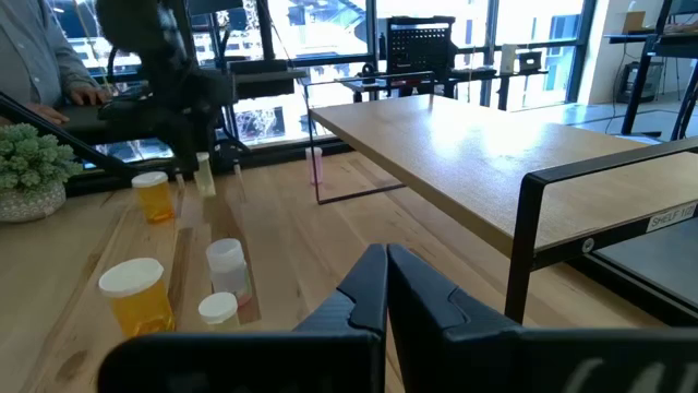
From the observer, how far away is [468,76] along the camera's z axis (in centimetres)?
276.2

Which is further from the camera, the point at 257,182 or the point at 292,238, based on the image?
the point at 257,182

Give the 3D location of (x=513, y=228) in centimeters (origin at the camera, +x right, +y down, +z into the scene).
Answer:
(7.5, 1.5, 16.9)

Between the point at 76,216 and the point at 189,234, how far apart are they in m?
0.22

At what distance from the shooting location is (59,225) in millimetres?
524

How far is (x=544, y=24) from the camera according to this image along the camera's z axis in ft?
12.75

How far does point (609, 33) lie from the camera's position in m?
3.69

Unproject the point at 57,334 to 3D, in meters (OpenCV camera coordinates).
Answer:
(-0.275, 0.126, 0.320)

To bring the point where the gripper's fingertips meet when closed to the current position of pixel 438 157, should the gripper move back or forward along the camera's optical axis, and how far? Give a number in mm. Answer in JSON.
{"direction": "forward", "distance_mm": 162}

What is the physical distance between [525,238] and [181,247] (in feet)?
1.41

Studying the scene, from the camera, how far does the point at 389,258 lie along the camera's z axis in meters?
0.09

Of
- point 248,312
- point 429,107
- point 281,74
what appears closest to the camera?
point 248,312

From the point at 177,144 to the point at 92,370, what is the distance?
11.10 inches

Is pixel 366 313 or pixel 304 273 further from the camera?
pixel 304 273

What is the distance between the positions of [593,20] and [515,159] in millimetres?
4820

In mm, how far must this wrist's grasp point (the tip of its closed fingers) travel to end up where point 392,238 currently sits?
343

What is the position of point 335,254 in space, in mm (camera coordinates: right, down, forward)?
(-25, 68, 421)

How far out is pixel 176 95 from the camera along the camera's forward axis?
0.45 meters

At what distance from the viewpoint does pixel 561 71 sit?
161.68 inches

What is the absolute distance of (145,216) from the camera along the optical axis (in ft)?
1.77

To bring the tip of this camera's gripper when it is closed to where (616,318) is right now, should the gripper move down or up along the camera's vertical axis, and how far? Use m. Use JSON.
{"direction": "down", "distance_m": 0.088}

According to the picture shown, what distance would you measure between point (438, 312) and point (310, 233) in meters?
0.41

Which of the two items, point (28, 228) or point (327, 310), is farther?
point (28, 228)

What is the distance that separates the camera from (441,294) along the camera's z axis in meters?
0.07

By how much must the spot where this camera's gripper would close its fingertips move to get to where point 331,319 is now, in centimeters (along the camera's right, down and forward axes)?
(-1.5, 0.3, -4.8)

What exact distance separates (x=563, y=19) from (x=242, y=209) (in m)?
4.62

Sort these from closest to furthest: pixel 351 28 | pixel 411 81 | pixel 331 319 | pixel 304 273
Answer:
pixel 331 319, pixel 304 273, pixel 411 81, pixel 351 28
